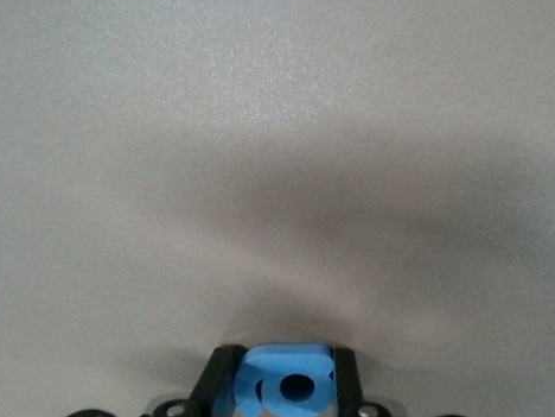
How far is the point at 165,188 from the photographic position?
0.155 metres

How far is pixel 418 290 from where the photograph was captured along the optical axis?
0.486 ft

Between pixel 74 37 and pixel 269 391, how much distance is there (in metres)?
0.130

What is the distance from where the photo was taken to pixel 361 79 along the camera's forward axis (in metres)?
0.141

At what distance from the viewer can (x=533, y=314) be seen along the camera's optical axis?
144 mm

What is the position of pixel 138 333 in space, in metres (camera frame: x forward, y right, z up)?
(0.163, -0.048, -0.043)

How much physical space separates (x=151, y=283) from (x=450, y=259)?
100mm

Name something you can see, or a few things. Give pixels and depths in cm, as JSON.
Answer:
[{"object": "small blue letter", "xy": [288, 383], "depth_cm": 15.4}]

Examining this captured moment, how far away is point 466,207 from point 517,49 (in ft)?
0.165

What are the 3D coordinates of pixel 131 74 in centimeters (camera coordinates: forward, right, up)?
(15.1, -4.7, 4.3)

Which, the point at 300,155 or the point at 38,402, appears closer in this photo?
the point at 300,155

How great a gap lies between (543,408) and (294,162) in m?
0.118

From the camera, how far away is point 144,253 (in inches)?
6.25

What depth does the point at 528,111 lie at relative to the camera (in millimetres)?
136

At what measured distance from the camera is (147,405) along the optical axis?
0.167 metres

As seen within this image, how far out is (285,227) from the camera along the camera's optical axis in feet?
0.496

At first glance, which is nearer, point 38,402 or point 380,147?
point 380,147
